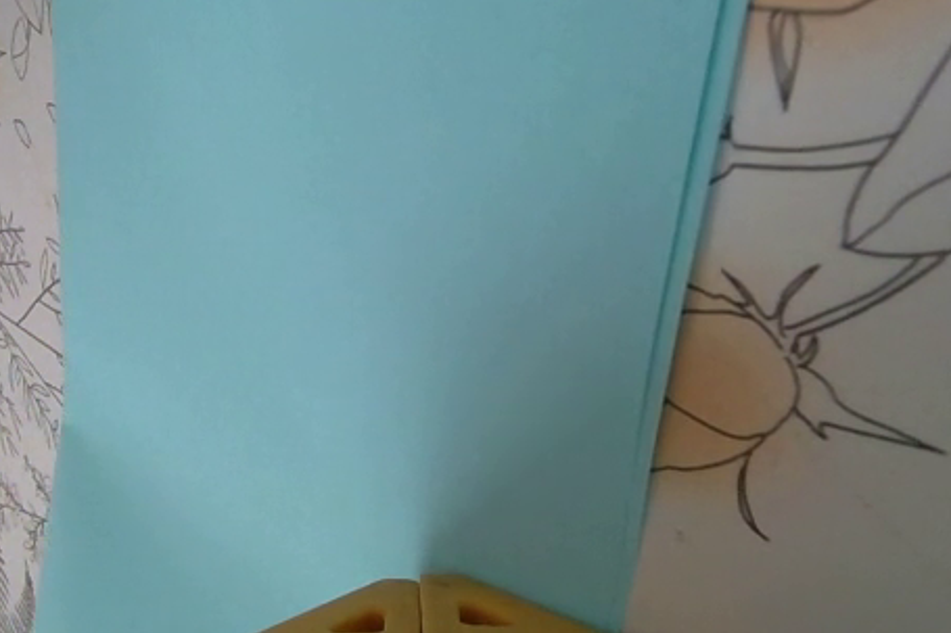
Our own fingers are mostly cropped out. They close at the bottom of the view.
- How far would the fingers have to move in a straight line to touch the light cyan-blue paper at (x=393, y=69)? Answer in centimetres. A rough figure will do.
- 6 centimetres.
